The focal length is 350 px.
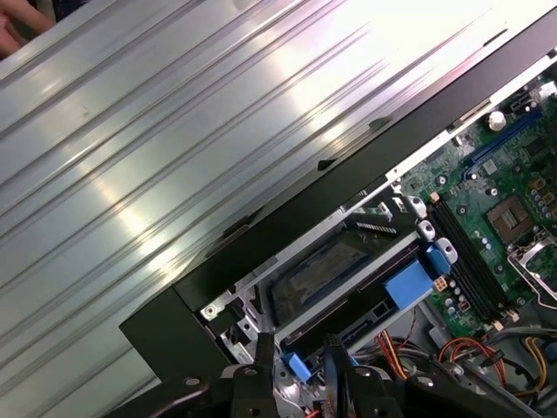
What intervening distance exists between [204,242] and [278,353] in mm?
179

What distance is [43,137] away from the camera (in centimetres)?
33.8

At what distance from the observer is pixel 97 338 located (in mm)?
348

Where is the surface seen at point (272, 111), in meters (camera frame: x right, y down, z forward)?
(-0.006, -0.107, 0.358)

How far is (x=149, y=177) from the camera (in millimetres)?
349

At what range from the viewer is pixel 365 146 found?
0.19m

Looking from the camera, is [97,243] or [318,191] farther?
[97,243]

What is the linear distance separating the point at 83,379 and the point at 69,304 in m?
0.08

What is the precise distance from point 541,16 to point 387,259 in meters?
0.16

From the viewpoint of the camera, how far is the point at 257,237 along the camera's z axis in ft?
0.60

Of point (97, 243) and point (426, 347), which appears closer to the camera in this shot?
point (97, 243)

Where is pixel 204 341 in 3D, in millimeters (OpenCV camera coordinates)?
(-40, 68, 183)

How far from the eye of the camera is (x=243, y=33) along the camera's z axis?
13.85 inches

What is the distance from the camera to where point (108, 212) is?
1.136 feet

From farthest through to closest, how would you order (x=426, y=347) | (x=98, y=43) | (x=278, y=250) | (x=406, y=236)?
(x=426, y=347)
(x=98, y=43)
(x=406, y=236)
(x=278, y=250)

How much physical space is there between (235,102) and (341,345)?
0.28 meters

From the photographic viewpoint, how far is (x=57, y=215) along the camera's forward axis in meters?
0.34

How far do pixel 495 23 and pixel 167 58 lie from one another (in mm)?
357

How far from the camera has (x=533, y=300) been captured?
37.5 centimetres

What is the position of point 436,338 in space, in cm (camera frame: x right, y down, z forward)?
(16.9, 13.4, 36.6)

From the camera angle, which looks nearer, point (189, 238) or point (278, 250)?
point (278, 250)

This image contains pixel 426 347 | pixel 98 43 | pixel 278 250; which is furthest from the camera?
pixel 426 347

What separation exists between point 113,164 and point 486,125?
1.270 feet
